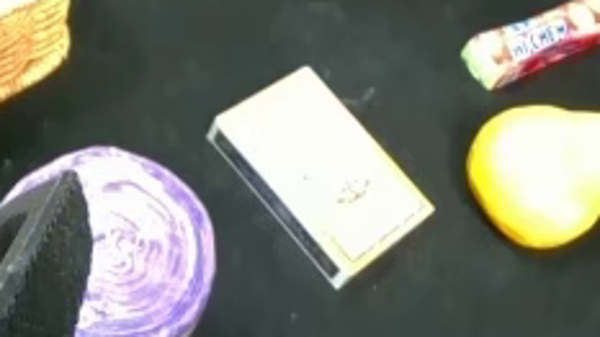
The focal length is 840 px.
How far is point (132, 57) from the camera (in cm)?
39.9
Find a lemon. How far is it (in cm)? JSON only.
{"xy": [547, 176], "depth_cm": 40.0}
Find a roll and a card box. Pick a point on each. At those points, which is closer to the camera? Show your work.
Roll: pixel (122, 284), depth ≈ 22.8 cm
Card box: pixel (323, 176), depth ≈ 38.6 cm
Depths: 22.8 < 38.6
Closer to the camera: roll
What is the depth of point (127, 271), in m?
0.230
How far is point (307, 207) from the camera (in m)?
0.376
